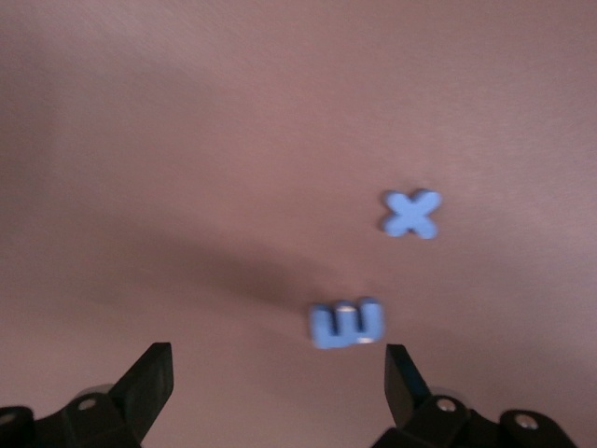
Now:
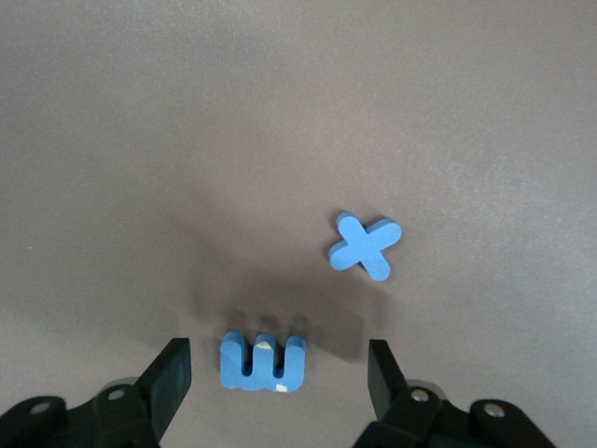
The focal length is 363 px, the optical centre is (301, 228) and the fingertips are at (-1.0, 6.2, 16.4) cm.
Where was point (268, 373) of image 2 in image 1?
[353, 330]
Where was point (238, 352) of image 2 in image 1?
[324, 318]
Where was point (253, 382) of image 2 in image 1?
[342, 339]
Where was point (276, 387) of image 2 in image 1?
[362, 340]
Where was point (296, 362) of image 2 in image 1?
[373, 317]
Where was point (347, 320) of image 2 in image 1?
[410, 276]
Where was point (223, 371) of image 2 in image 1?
[315, 337]
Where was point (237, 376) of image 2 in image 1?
[328, 338]
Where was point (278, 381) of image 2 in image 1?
[362, 335]
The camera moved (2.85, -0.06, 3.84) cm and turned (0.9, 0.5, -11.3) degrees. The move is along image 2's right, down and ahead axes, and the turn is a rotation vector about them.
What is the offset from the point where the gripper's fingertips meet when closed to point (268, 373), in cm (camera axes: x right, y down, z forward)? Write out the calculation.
In image 1: (353, 330)
Lens distortion: small
Without the rotation = (353, 330) rotated by (-0.9, -0.5, 11.3) degrees = (328, 344)
Parallax in x = 328 - 268 = 60 px
Pixels from centre = 328 - 301 = 27 px
Depth = (focal length × move right - pixels from centre × move ahead) / parallax = (363 × 2.85 - 27 × 3.84) / 60 = (1034.55 - 103.68) / 60 = 930.87 / 60 = 15.5 cm
Right of the camera = (x - centre x) × depth / focal length = (268 - 301) × 15.5 / 363 = -1.4 cm
Down from the camera = (y - centre y) × depth / focal length = (373 - 228) × 15.5 / 363 = 6.2 cm
Offset = (right, down, depth) - fingertips = (-1.4, 6.2, 15.5) - (-1.0, 6.2, 16.4) = (-0.4, 0.0, -0.9) cm
If I closed now, would that point be between the fingertips? yes
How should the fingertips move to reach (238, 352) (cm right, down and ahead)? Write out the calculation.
In image 1: (324, 318)
Lens distortion: small
Without the rotation = (324, 318) rotated by (-0.9, -0.5, 11.3) degrees = (302, 326)
Parallax in x = 302 - 238 = 64 px
Pixels from centre = 302 - 301 = 1 px
Depth = (focal length × move right - pixels from centre × move ahead) / parallax = (363 × 2.85 - 1 × 3.84) / 64 = (1034.55 - 3.84) / 64 = 1030.71 / 64 = 16.1 cm
Right of the camera = (x - centre x) × depth / focal length = (238 - 301) × 16.1 / 363 = -2.8 cm
Down from the camera = (y - centre y) × depth / focal length = (352 - 228) × 16.1 / 363 = 5.5 cm
Offset = (right, down, depth) - fingertips = (-2.8, 5.5, 16.1) - (-1.0, 6.2, 16.4) = (-1.8, -0.7, -0.3) cm
If I closed now, would that point be between the fingertips? yes
